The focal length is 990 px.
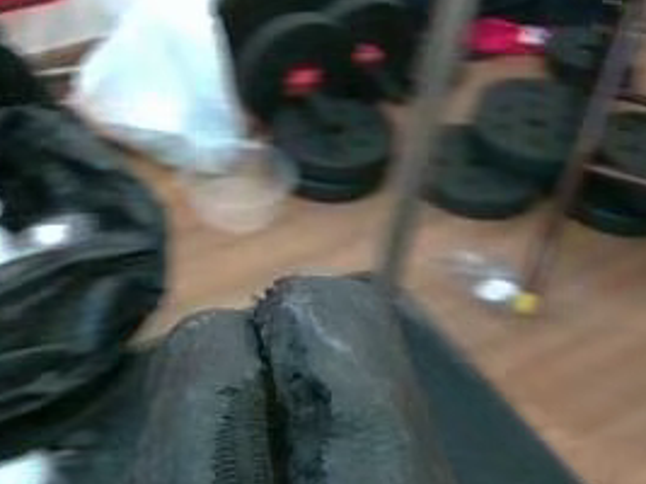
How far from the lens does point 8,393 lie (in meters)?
0.920

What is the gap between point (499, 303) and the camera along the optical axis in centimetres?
129.2

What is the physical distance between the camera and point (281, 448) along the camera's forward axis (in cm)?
7.4

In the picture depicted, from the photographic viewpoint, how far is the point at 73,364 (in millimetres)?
970

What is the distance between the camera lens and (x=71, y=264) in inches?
37.43

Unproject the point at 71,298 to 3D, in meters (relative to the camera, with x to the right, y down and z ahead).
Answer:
(-0.253, 0.057, 0.970)

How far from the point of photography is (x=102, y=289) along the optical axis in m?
0.986

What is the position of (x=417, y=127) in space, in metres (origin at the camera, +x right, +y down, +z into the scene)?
(0.063, -0.079, 0.662)

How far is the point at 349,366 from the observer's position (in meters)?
0.079

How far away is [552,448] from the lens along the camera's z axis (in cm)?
112.9

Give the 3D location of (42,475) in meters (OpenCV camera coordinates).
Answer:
(-0.284, 0.236, 0.983)

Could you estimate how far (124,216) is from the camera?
101.2cm
